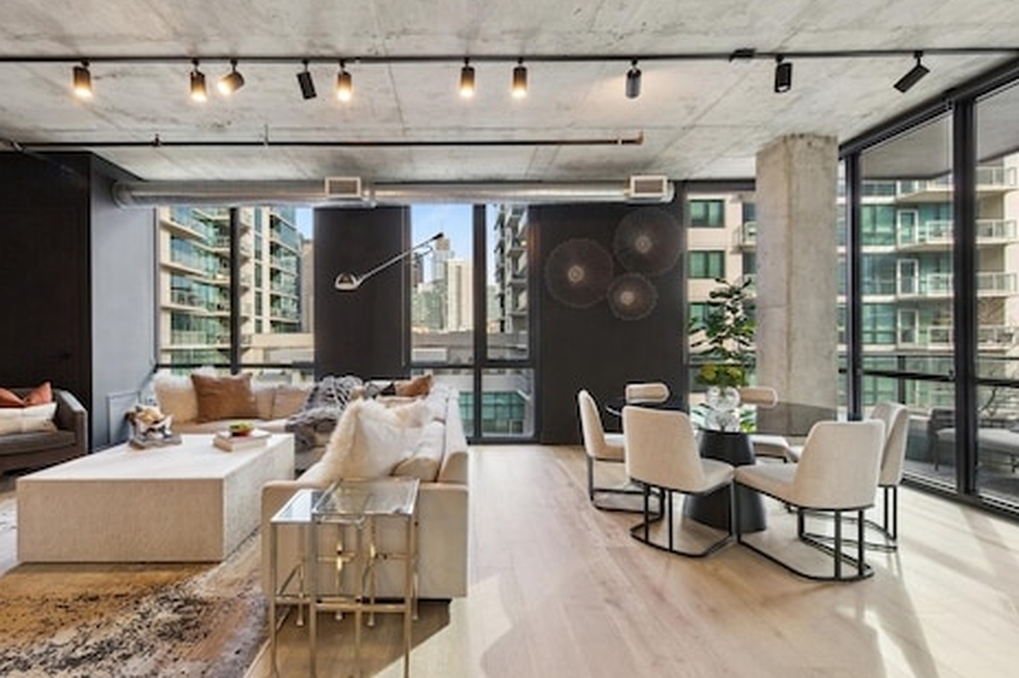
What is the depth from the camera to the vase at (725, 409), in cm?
372.1
